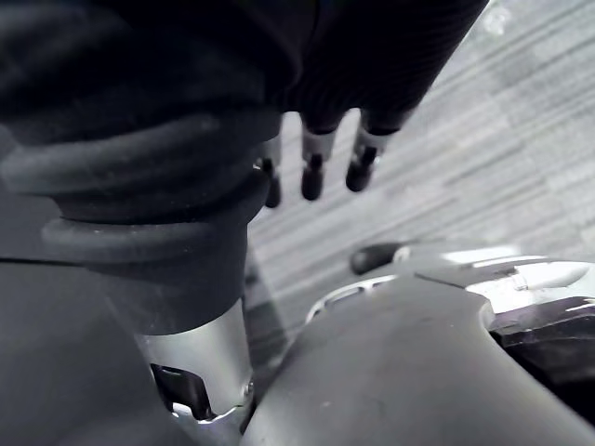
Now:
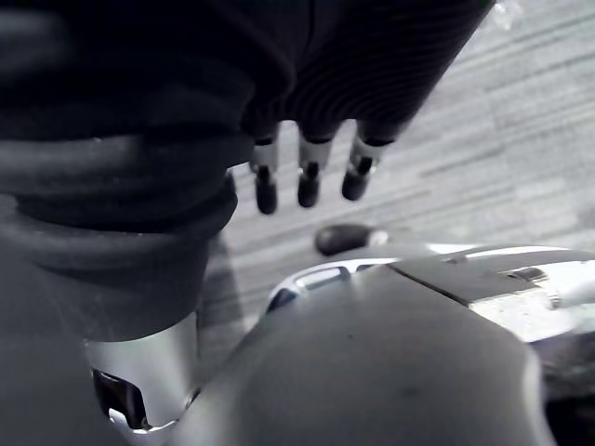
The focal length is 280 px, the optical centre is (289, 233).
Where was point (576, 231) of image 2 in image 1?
out of view
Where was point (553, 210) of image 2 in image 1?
[591, 195]
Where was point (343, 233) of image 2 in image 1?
[376, 253]
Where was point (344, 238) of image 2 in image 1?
[378, 257]
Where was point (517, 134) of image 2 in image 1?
[535, 128]
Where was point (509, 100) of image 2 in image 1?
[519, 98]
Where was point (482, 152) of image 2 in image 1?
[503, 152]
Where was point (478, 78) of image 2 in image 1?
[482, 83]
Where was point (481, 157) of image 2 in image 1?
[502, 156]
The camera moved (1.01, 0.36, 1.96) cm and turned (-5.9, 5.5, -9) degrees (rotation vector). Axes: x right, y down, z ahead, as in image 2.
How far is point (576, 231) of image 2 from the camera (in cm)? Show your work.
Match in image 1: out of view, so can't triangulate
Depth: about 45.0 cm
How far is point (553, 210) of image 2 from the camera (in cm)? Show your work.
Match in image 1: (591, 195)
Lens distortion: too large to triangulate
Depth: about 45.9 cm
